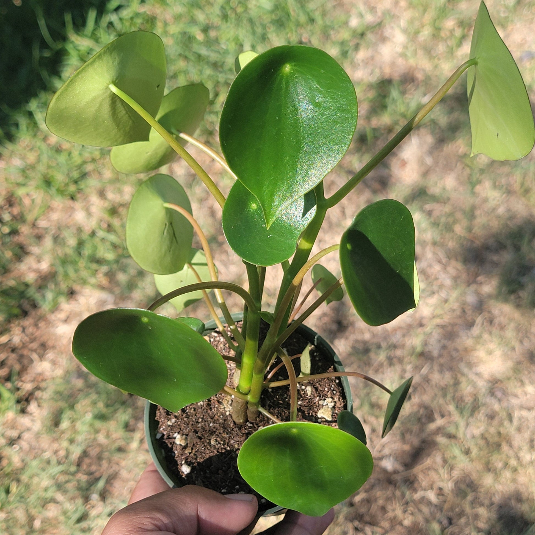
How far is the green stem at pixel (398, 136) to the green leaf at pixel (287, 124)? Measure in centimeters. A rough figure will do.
5
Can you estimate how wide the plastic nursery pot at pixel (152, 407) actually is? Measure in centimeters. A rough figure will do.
10
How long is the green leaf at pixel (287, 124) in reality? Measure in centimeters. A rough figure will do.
7
